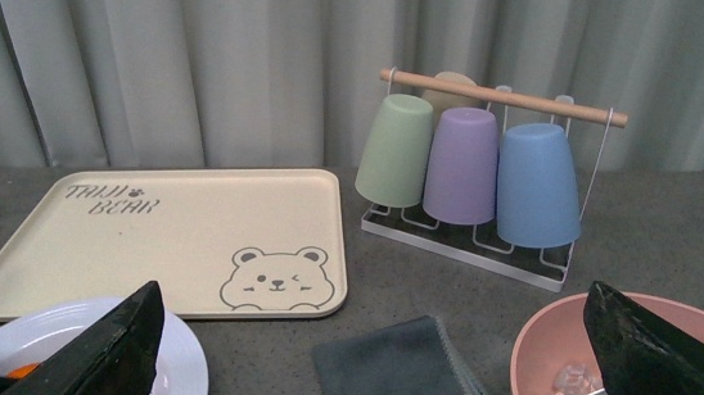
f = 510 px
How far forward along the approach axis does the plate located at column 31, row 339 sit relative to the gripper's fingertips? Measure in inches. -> 9.1 inches
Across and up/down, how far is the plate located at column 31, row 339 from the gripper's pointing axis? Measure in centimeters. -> Left by 25.8 centimeters; down by 26.7 centimeters
